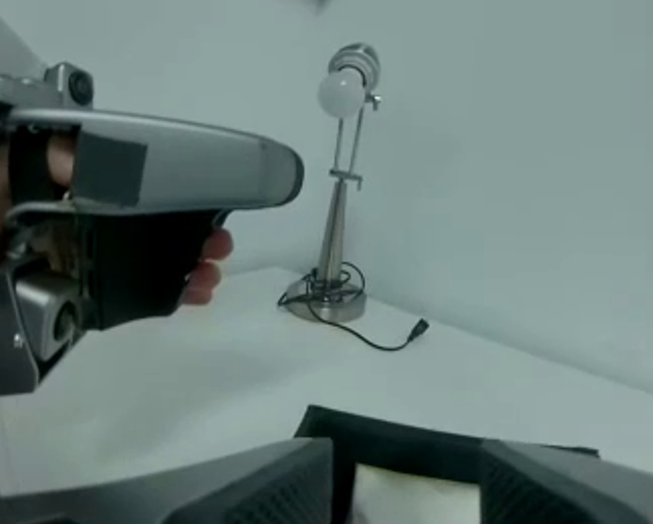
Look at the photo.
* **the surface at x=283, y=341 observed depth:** 0.446 metres
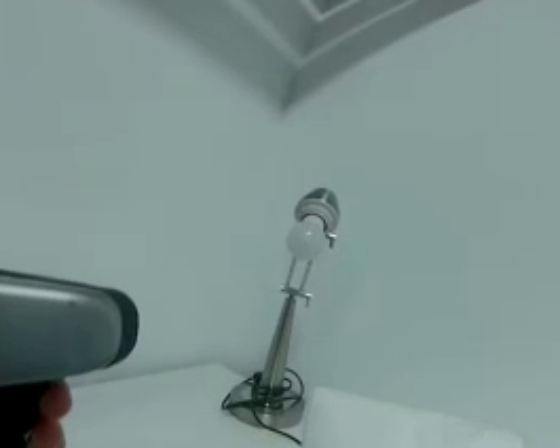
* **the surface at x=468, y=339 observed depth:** 0.489 metres
